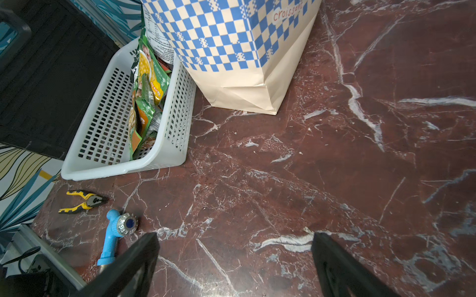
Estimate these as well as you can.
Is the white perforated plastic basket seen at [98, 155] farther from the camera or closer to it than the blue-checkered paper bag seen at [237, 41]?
farther

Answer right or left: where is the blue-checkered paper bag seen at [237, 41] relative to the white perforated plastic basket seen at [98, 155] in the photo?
right

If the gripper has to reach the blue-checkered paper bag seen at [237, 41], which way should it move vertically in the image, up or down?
up

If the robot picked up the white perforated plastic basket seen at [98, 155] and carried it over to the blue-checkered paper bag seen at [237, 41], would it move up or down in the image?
up

